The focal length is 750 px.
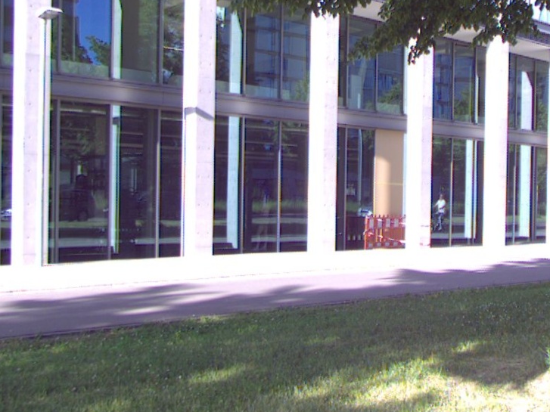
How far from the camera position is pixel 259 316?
373 inches

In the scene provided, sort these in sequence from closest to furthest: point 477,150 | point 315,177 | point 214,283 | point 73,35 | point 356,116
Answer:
point 214,283 < point 315,177 < point 356,116 < point 477,150 < point 73,35

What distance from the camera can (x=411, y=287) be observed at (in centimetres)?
1217

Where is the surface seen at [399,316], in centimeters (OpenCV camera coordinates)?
(152, 129, 909)

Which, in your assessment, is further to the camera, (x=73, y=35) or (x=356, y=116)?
(x=73, y=35)

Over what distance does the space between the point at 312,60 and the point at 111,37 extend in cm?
499

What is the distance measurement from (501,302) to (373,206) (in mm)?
12703

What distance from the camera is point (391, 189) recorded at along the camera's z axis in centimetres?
2319

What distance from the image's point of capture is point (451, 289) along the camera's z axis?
12325mm

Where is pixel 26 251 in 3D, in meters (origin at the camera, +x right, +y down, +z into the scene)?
(-4.60, 0.81, 14.09)

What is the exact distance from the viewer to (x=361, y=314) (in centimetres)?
949

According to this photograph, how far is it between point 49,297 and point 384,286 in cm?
522

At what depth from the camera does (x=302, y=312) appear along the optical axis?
387 inches

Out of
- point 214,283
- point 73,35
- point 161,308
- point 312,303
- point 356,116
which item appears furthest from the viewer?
point 73,35

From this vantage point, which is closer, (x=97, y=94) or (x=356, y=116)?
(x=97, y=94)

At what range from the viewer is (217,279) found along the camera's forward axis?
12.5 meters

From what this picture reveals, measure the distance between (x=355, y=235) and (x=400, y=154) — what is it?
9.48 feet

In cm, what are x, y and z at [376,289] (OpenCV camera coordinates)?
(163, 127, 1197)

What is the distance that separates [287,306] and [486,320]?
2681 mm

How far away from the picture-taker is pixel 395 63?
2547 centimetres

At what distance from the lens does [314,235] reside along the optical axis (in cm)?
1892

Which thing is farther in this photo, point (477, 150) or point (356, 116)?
point (477, 150)

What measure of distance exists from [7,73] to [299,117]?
26.6 feet
